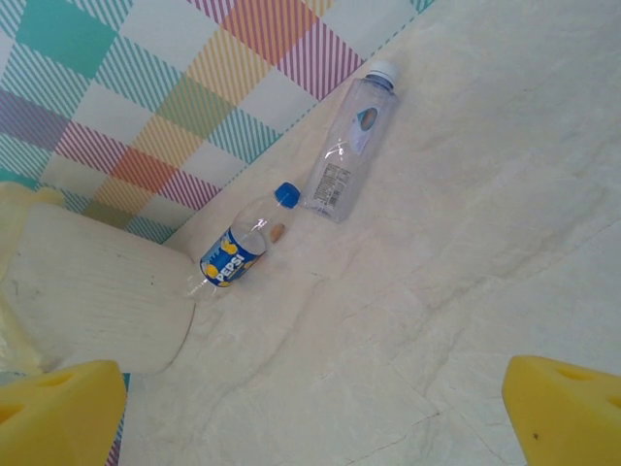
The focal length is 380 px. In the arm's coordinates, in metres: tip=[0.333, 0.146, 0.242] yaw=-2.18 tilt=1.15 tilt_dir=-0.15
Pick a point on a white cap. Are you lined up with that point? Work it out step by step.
White cap: at (384, 70)
Spot straight below the gripper: (575, 415)
Gap right in the image ~ -0.066 m
Gap up in the image ~ 0.338 m
Image right, in the arm's axes = (cos(yaw), sin(yaw)) = (cos(-2.18), sin(-2.18)) = (-0.572, -0.820)
Image up, in the arm's axes = (-sin(yaw), cos(yaw)) = (0.820, -0.572)
Move = gap right * image right + gap up * image up = -0.066 * (-0.572, -0.820) + 0.338 * (0.820, -0.572) = (0.315, -0.139) m
Target = tip + move = (0.333, 0.146) + (0.315, -0.139) = (0.648, 0.007) m
Distance to move = sqrt(0.315**2 + (-0.139)**2) = 0.344 m
Lined up (within 0.02 m)? 0.344 >= 0.02, so no
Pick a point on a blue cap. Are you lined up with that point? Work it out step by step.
Blue cap: at (287, 194)
Spot straight below the gripper: (575, 415)
Gap right in the image ~ -0.222 m
Gap up in the image ~ 0.254 m
Image right, in the arm's axes = (cos(yaw), sin(yaw)) = (cos(-2.18), sin(-2.18)) = (-0.572, -0.820)
Image up, in the arm's axes = (-sin(yaw), cos(yaw)) = (0.820, -0.572)
Move = gap right * image right + gap up * image up = -0.222 * (-0.572, -0.820) + 0.254 * (0.820, -0.572) = (0.335, 0.037) m
Target = tip + move = (0.333, 0.146) + (0.335, 0.037) = (0.668, 0.183) m
Distance to move = sqrt(0.335**2 + 0.037**2) = 0.337 m
Lined up (within 0.02 m)? 0.337 >= 0.02, so no
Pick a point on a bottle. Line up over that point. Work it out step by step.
Bottle: at (337, 177)
Spot straight below the gripper: (575, 415)
Gap right in the image ~ -0.139 m
Gap up in the image ~ 0.232 m
Image right, in the arm's axes = (cos(yaw), sin(yaw)) = (cos(-2.18), sin(-2.18)) = (-0.572, -0.820)
Image up, in the arm's axes = (-sin(yaw), cos(yaw)) = (0.820, -0.572)
Move = gap right * image right + gap up * image up = -0.139 * (-0.572, -0.820) + 0.232 * (0.820, -0.572) = (0.270, -0.019) m
Target = tip + move = (0.333, 0.146) + (0.270, -0.019) = (0.603, 0.127) m
Distance to move = sqrt(0.270**2 + (-0.019)**2) = 0.271 m
Already lined up (within 0.02 m)? 0.271 >= 0.02, so no
